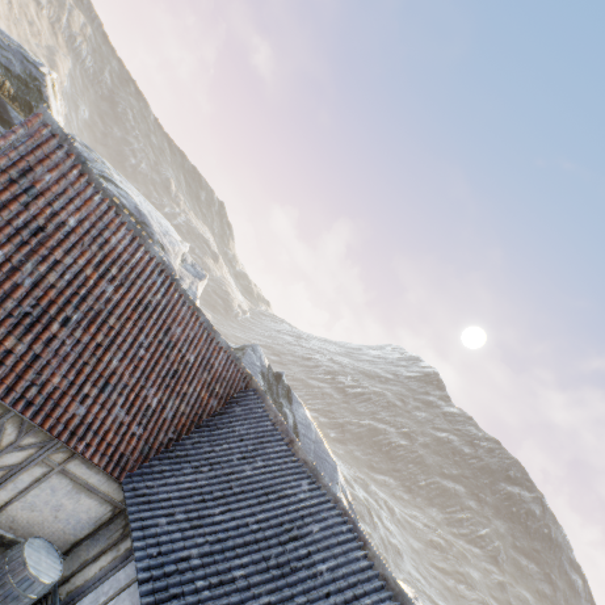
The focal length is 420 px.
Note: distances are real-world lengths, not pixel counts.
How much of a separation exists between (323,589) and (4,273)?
7.17 metres

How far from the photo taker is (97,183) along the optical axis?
27.1 ft

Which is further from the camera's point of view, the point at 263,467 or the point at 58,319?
the point at 263,467

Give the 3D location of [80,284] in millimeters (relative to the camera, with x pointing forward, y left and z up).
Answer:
(7603, 4090, 307)

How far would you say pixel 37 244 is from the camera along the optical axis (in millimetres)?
7020

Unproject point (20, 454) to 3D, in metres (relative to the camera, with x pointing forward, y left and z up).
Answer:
(6.66, 4.77, -2.58)

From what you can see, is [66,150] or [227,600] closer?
[227,600]

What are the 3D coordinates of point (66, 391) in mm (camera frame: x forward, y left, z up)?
(6951, 4086, -1556)

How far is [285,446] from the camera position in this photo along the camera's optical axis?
9.61 m

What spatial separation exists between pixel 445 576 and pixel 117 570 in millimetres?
65073

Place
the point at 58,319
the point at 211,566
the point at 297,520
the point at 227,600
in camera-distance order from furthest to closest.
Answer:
the point at 297,520 → the point at 58,319 → the point at 211,566 → the point at 227,600

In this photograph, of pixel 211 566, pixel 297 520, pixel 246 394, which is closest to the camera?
pixel 211 566

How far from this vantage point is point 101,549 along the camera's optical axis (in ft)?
25.3

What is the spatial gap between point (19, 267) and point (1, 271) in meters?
0.30

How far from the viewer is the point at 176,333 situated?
9.51 m

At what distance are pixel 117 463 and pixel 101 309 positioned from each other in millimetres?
2965

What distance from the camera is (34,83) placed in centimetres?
2346

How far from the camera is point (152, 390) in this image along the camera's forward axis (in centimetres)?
861

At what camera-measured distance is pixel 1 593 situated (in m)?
6.35

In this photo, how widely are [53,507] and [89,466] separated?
1.07 m

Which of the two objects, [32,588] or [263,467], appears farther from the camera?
[263,467]

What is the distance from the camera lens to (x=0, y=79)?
22.1 meters

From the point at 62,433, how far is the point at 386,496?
253 ft
